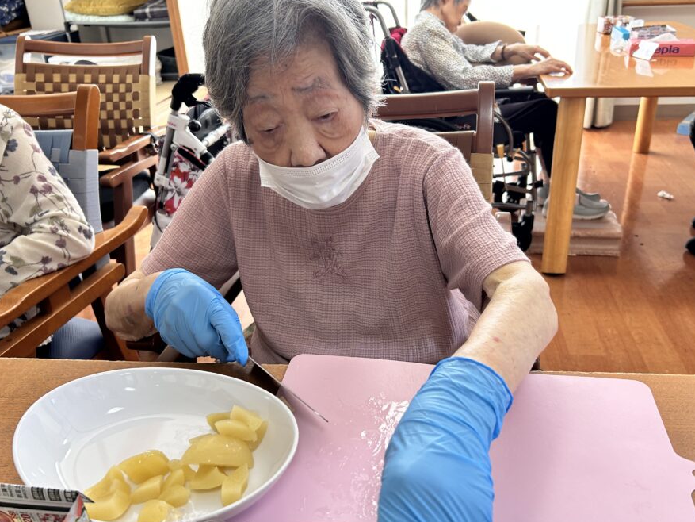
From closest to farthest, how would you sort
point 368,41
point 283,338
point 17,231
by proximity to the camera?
point 368,41
point 283,338
point 17,231

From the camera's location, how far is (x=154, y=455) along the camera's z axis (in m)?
0.66

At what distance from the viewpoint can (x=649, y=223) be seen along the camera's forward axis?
2.99 metres

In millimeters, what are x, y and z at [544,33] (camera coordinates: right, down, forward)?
(1515, -1750, 4493)

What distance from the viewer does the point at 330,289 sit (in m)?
1.04

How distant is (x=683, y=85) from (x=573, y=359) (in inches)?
42.2

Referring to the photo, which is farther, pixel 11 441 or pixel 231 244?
pixel 231 244

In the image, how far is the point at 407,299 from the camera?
1.03m

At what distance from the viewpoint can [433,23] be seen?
2.92 m

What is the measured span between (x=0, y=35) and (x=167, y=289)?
13.5ft

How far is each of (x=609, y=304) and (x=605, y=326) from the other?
17cm

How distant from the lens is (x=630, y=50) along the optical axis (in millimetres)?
2842

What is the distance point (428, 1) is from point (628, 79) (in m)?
1.22

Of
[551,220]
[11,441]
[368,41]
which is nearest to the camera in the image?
[11,441]

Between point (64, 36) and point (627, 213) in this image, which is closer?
point (627, 213)

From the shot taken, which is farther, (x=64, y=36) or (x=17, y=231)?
(x=64, y=36)

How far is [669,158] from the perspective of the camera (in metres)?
3.86

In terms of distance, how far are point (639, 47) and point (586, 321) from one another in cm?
145

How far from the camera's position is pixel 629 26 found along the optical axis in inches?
128

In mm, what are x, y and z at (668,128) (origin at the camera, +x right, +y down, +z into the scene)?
(2440, -1003, 4412)

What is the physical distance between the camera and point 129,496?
62cm

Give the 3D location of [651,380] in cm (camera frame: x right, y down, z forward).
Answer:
(40, 16, 78)

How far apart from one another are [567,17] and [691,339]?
315 cm
